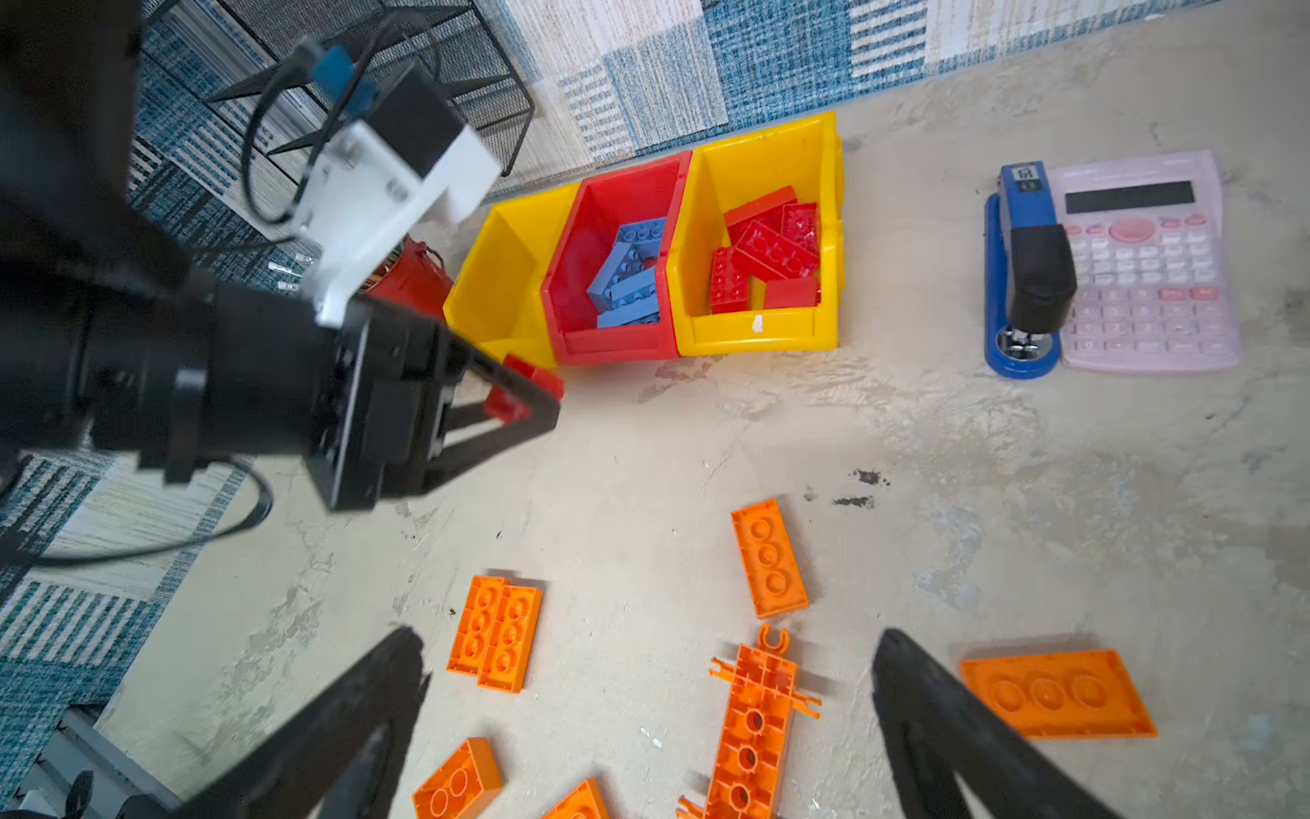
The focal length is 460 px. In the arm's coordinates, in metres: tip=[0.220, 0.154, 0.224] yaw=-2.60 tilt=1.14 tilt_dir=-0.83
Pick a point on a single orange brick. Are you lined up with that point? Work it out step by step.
Single orange brick: pixel (769, 557)
Spot straight below the gripper: (790, 721)
Gap right in the image ≈ 0.001 m
Gap up in the image ≈ 0.082 m
Image right, in the arm's axes = (cos(yaw), sin(yaw)) = (cos(-2.60), sin(-2.60)) = (-0.857, -0.516)
Image up, in the arm's axes = (-sin(yaw), cos(yaw)) = (0.516, -0.857)
Move = gap right × image right + gap up × image up = 0.001 × (-0.857, -0.516) + 0.082 × (0.516, -0.857) = (0.041, -0.071) m
New position = tip + move = (0.220, 0.154) + (0.041, -0.071) = (0.261, 0.083) m
Distance to move = √(0.041² + (-0.071)²) = 0.082 m
Lined up (within 0.02 m)? 0.082 ≥ 0.02, so no
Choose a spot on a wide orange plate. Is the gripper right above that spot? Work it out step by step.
Wide orange plate: pixel (1056, 691)
Spot straight below the gripper: (790, 721)
Gap right in the image ≈ 0.120 m
Gap up in the image ≈ 0.007 m
Image right, in the arm's axes = (cos(yaw), sin(yaw)) = (cos(-2.60), sin(-2.60)) = (-0.857, -0.516)
Image up, in the arm's axes = (-sin(yaw), cos(yaw)) = (0.516, -0.857)
Move = gap right × image right + gap up × image up = 0.120 × (-0.857, -0.516) + 0.007 × (0.516, -0.857) = (-0.099, -0.068) m
New position = tip + move = (0.220, 0.154) + (-0.099, -0.068) = (0.121, 0.086) m
Distance to move = √((-0.099)² + (-0.068)²) = 0.120 m
Lined up (within 0.02 m)? 0.120 ≥ 0.02, so no
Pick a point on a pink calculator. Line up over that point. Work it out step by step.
Pink calculator: pixel (1148, 261)
Spot straight below the gripper: (790, 721)
Gap right in the image ≈ 0.254 m
Gap up in the image ≈ 0.211 m
Image right, in the arm's axes = (cos(yaw), sin(yaw)) = (cos(-2.60), sin(-2.60)) = (-0.857, -0.516)
Image up, in the arm's axes = (-sin(yaw), cos(yaw)) = (0.516, -0.857)
Move = gap right × image right + gap up × image up = 0.254 × (-0.857, -0.516) + 0.211 × (0.516, -0.857) = (-0.109, -0.312) m
New position = tip + move = (0.220, 0.154) + (-0.109, -0.312) = (0.111, -0.158) m
Distance to move = √((-0.109)² + (-0.312)²) = 0.330 m
Lined up before the move (within 0.02 m)? 0.330 ≥ 0.02, so no
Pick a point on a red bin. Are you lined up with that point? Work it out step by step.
Red bin: pixel (609, 343)
Spot straight below the gripper: (790, 721)
Gap right in the image ≈ -0.100 m
Gap up in the image ≈ 0.259 m
Image right, in the arm's axes = (cos(yaw), sin(yaw)) = (cos(-2.60), sin(-2.60)) = (-0.857, -0.516)
Image up, in the arm's axes = (-sin(yaw), cos(yaw)) = (0.516, -0.857)
Move = gap right × image right + gap up × image up = -0.100 × (-0.857, -0.516) + 0.259 × (0.516, -0.857) = (0.219, -0.170) m
New position = tip + move = (0.220, 0.154) + (0.219, -0.170) = (0.439, -0.016) m
Distance to move = √(0.219² + (-0.170)²) = 0.277 m
Lined up (within 0.02 m)? 0.277 ≥ 0.02, so no
